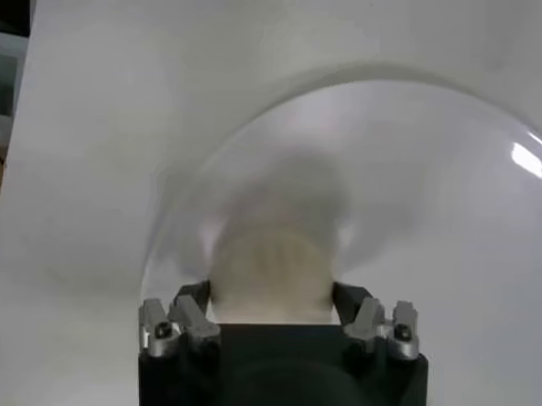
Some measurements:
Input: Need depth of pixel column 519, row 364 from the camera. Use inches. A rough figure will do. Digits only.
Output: 10
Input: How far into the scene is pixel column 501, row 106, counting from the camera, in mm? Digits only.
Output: 272
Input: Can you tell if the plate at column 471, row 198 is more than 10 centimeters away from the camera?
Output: yes
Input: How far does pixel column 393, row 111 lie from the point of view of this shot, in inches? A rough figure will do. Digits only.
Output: 10
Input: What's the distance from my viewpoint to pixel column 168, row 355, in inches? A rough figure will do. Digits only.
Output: 6
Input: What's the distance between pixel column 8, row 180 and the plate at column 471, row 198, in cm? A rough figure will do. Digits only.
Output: 32
